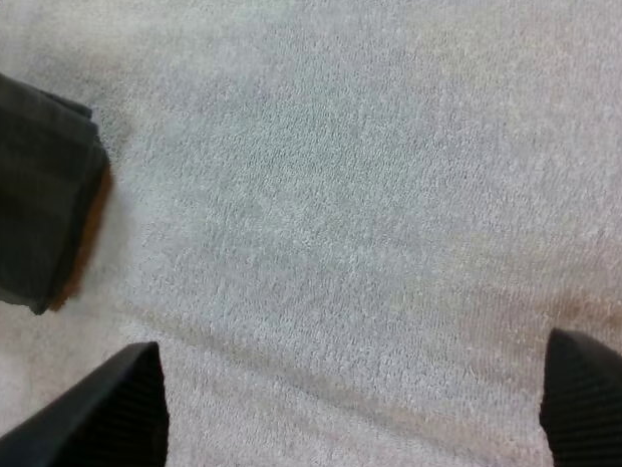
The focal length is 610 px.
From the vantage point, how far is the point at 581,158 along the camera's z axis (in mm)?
336

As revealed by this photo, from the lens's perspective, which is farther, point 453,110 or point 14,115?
point 14,115

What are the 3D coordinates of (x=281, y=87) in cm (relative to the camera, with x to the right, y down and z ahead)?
(-2.1, -10.5, 44.5)

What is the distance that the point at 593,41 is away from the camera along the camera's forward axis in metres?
0.348

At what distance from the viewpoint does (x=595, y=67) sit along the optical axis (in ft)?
1.128

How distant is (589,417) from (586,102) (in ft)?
0.957

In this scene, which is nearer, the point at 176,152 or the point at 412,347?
the point at 412,347

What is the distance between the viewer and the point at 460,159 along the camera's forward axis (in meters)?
0.368

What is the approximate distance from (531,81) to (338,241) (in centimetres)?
14.9

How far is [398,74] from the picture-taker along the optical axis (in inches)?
15.83

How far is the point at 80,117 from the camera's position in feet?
1.615

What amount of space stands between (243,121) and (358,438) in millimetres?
238

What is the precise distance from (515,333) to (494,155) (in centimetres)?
10.4

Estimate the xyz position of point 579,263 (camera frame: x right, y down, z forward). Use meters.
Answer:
(0.142, 0.016, 0.323)

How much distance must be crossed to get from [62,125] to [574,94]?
358 millimetres

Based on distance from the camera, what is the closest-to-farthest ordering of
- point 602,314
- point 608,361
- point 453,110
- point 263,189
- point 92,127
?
point 608,361 < point 602,314 < point 453,110 < point 263,189 < point 92,127

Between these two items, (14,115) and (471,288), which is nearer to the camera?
(471,288)

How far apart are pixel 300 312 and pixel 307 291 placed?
14mm

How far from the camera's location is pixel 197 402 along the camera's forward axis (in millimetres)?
415

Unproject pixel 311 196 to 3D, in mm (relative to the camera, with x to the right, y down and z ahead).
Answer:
(0, -25, 412)

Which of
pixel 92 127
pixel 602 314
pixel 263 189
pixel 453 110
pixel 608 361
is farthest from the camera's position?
pixel 92 127

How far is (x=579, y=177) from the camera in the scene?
334 mm

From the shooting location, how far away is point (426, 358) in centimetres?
34.8
